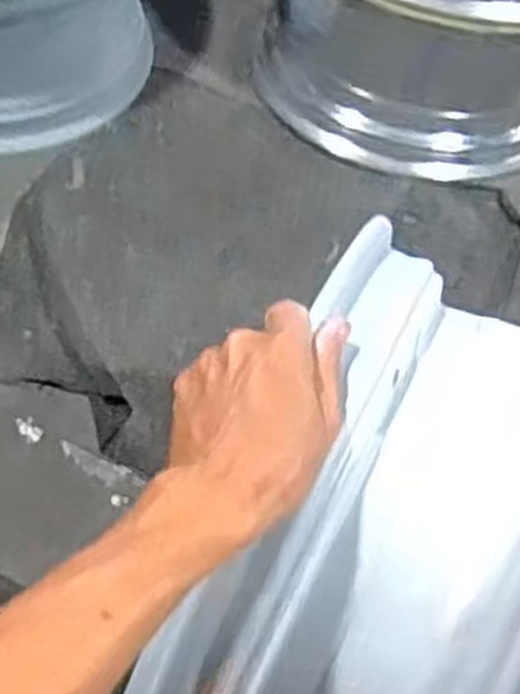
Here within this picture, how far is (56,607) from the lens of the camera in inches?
13.52

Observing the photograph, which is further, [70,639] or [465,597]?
[465,597]

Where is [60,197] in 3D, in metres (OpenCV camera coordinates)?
(-0.251, -0.187, 1.120)

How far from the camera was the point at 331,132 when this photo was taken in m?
1.302

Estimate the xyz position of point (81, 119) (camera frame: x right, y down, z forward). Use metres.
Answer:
(-0.240, -0.303, 1.204)

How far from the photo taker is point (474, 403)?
1.703ft

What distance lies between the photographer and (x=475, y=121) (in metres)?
1.254

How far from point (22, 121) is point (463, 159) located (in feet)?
1.975

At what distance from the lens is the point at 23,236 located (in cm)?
107.8

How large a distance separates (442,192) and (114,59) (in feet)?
1.496

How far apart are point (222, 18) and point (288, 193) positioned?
13.45 inches

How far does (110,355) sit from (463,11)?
596 mm

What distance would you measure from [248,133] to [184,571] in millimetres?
934

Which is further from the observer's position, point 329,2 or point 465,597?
point 329,2

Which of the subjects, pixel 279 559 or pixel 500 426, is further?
pixel 500 426

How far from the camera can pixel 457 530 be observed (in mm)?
473

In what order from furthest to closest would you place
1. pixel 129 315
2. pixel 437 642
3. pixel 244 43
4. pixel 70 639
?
pixel 244 43
pixel 129 315
pixel 437 642
pixel 70 639

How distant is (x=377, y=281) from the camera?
55.4cm

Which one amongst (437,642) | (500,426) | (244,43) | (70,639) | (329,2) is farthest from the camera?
(244,43)

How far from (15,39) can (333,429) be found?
2.898ft

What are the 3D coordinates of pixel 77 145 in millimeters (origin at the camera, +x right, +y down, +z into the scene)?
(-240, -263, 1177)

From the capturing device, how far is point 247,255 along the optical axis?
3.671ft

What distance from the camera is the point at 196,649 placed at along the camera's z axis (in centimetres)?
46.3
